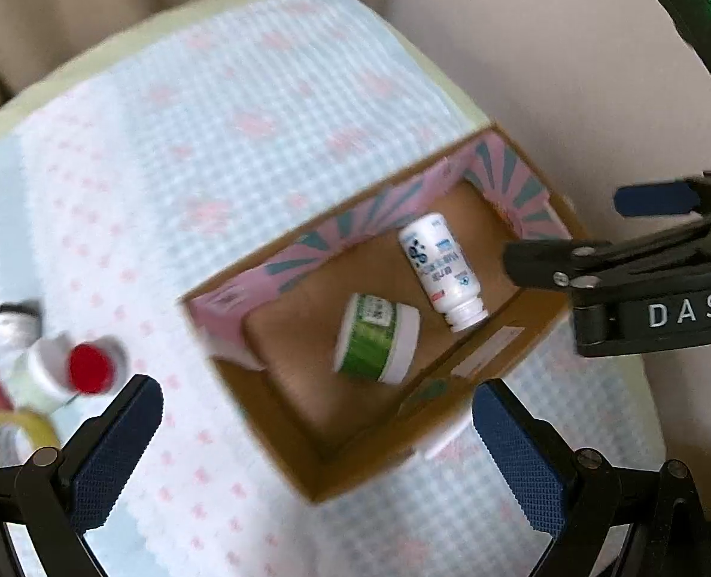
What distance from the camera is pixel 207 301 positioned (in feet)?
0.850

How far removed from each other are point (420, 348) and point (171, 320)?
0.241 meters

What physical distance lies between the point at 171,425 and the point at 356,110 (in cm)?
40.4

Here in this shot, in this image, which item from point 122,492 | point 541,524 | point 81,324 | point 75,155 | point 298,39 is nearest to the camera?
point 541,524

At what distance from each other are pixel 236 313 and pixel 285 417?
0.100 meters

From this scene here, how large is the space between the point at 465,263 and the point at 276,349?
0.188 m

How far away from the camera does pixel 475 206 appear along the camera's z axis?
37.9cm

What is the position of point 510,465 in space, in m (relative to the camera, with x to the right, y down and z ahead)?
(0.044, 0.048, 0.086)

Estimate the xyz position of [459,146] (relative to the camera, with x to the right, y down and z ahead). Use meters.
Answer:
(0.095, -0.125, 0.300)

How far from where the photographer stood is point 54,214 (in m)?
0.334

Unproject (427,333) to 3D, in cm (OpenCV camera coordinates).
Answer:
(6.8, 4.2, 33.9)

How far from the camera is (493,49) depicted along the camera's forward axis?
0.493 metres

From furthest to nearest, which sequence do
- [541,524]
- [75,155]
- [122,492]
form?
[75,155], [122,492], [541,524]

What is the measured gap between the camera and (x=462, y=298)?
31.4cm

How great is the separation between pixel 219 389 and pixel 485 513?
0.958 feet

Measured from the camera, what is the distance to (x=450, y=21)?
0.525 metres

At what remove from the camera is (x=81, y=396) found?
0.291 metres

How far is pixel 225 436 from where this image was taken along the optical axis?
1.000 feet

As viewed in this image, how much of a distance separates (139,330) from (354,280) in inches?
8.71

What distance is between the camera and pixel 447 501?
304mm

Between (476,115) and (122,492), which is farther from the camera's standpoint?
(476,115)

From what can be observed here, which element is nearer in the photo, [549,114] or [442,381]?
[442,381]

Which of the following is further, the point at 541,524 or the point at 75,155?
the point at 75,155
